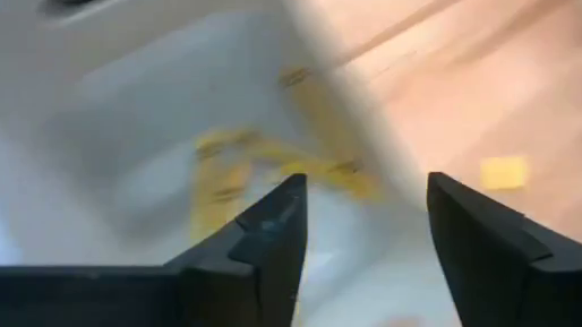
Quick check: width of the yellow stub located at <505, 170>? Roughly is fine. Use a full sentence. The span of the yellow stub located at <505, 170> from edge to edge is 22 millimeters.
What's the depth to the yellow stub located at <505, 170>? Roughly is fine. Use a full sentence. From the viewpoint of this photo, the yellow stub located at <505, 170> is 250 millimeters away.
